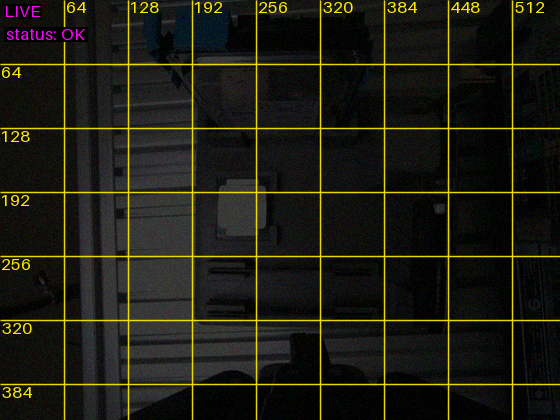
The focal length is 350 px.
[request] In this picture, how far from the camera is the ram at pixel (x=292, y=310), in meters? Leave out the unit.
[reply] 0.305
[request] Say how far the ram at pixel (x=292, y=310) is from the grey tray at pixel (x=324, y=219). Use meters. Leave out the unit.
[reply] 0.085
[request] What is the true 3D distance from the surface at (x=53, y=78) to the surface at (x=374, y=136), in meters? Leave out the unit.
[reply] 1.455
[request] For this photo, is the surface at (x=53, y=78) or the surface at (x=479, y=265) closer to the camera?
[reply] surface at (x=479, y=265)
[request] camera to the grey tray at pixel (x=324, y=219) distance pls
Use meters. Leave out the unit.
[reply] 0.307
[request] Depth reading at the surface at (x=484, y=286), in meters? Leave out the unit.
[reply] 0.308
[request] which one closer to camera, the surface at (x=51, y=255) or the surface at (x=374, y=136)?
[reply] surface at (x=374, y=136)
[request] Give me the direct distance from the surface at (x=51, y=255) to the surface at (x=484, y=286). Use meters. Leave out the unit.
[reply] 1.429
